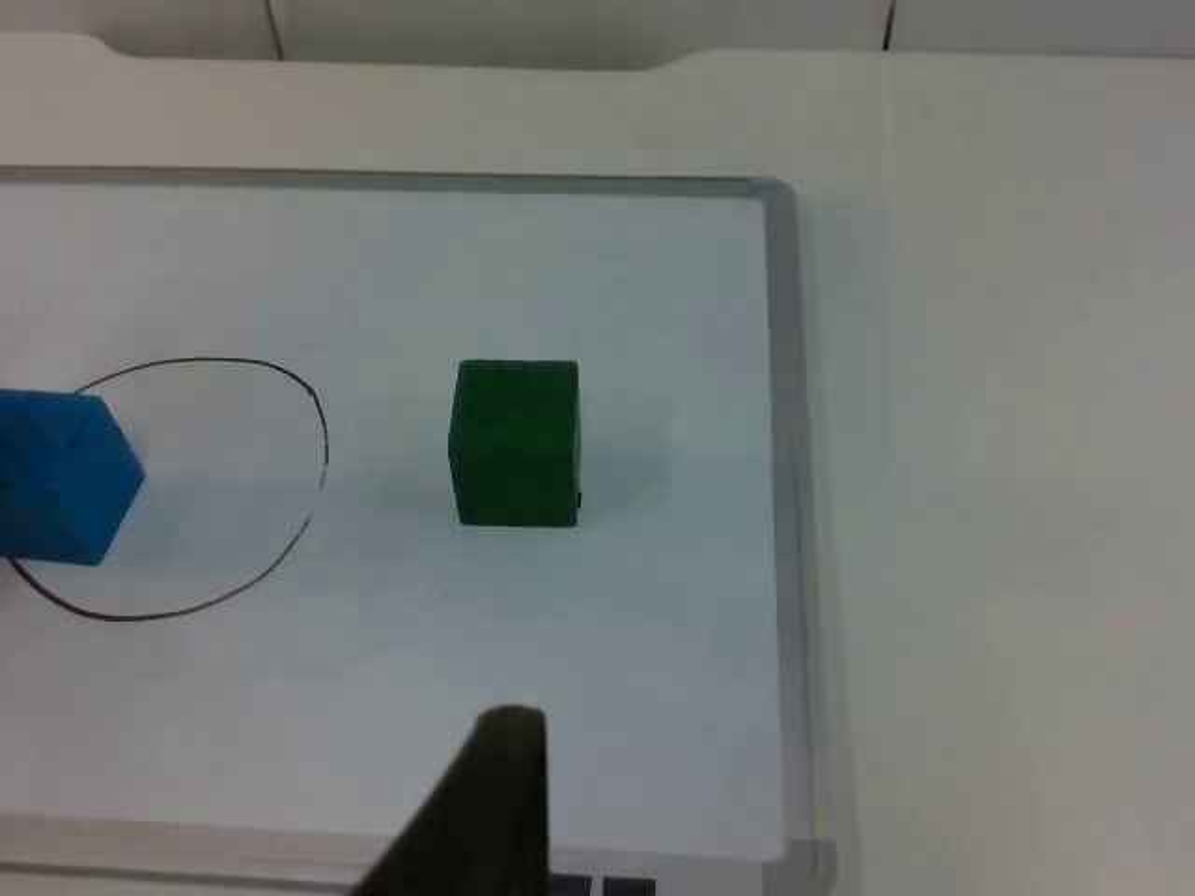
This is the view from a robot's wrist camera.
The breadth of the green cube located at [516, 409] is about 5.0cm.
